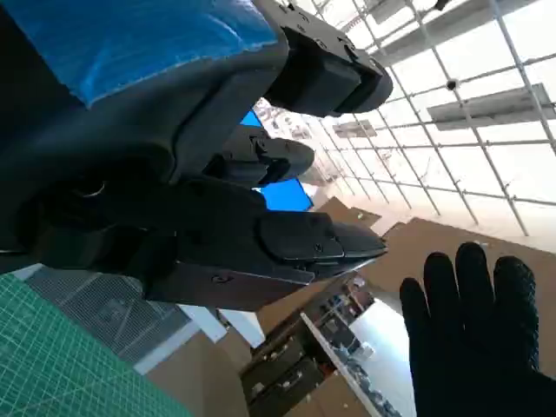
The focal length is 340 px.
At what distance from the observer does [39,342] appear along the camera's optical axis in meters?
0.324

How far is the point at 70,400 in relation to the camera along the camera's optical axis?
1.014ft

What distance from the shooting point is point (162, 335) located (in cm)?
122.8

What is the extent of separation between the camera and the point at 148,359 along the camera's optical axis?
121.2 cm

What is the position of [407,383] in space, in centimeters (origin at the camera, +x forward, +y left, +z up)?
(193.9, -75.2, -99.2)

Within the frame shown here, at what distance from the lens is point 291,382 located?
2.259 m

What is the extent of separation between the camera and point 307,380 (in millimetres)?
2211

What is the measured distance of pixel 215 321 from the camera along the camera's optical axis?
3.372 ft

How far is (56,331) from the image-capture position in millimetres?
356

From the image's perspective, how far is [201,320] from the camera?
39.94 inches
